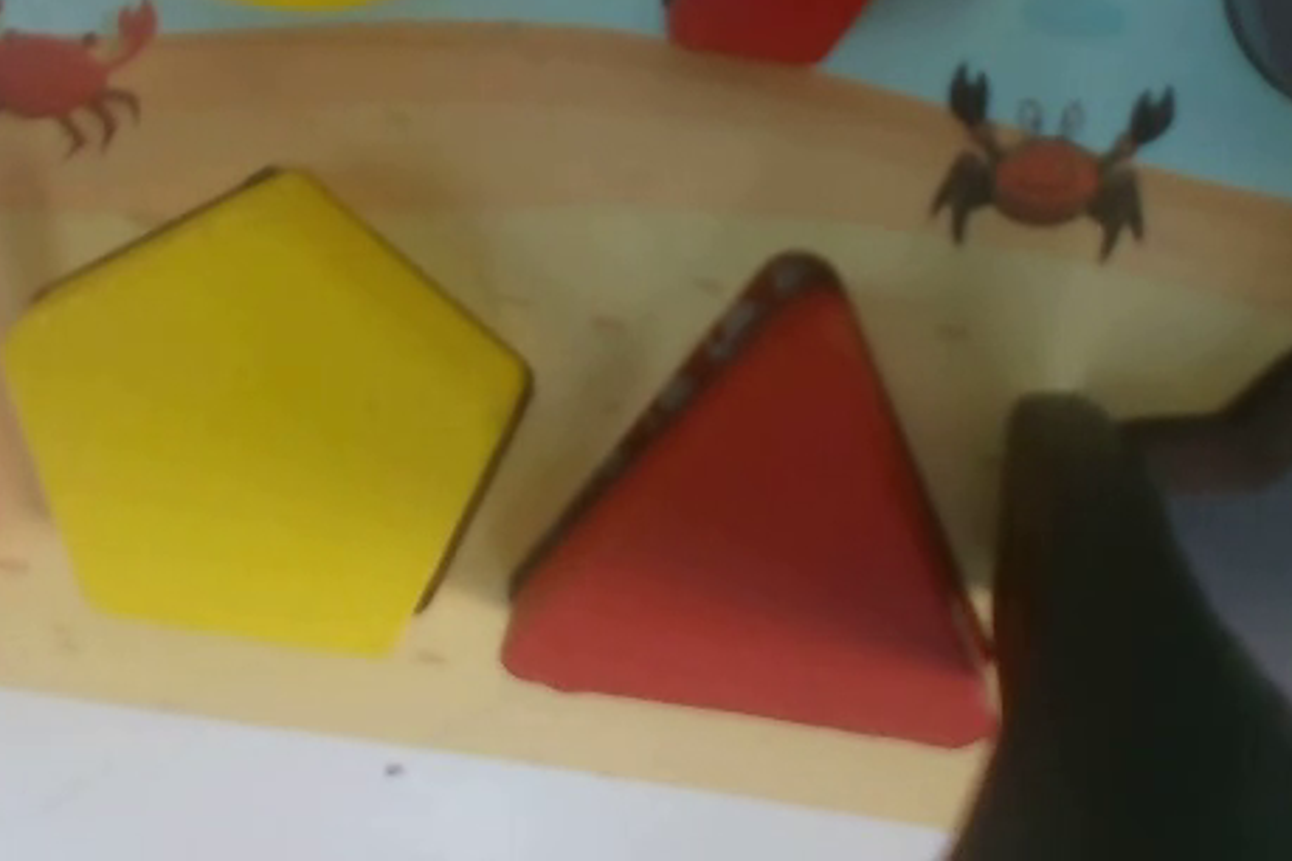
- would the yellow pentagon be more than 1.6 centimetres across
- Yes
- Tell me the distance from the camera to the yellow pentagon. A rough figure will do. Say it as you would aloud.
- Twelve centimetres
